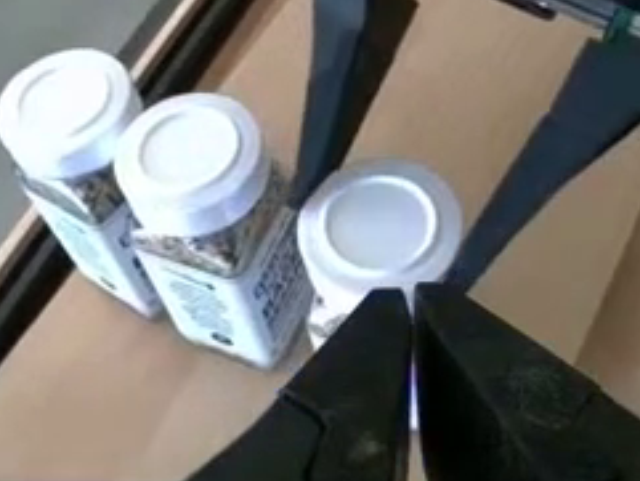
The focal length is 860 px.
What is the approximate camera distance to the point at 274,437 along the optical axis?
6.7 centimetres

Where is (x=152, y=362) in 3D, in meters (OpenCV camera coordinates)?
(-0.064, 0.047, 0.336)

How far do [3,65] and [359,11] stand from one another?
1.596 m

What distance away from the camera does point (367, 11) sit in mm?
221

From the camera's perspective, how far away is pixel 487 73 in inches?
15.46

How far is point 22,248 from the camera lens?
40.7 centimetres

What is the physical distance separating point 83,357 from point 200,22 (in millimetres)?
220

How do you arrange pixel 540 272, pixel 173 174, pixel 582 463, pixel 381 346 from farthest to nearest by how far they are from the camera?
pixel 540 272
pixel 173 174
pixel 381 346
pixel 582 463

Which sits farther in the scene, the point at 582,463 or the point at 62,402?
the point at 62,402

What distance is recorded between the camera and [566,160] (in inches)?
8.06

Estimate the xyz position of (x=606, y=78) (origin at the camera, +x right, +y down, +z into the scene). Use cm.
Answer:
(6.5, -3.7, 19.3)

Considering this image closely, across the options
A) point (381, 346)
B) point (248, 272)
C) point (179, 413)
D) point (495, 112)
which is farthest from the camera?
point (495, 112)

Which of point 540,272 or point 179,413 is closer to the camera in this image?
point 179,413

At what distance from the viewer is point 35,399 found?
0.334 meters

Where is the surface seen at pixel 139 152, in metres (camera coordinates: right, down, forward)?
(-0.053, -0.026, 0.253)

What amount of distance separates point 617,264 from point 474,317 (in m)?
0.311

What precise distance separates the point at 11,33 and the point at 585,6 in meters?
1.684

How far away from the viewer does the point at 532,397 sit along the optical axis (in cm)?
7.3

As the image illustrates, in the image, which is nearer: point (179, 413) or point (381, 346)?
point (381, 346)

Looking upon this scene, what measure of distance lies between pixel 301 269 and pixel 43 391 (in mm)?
114

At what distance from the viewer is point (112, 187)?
28.1 centimetres

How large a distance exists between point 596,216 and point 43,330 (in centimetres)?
24.6

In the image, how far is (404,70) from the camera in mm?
401
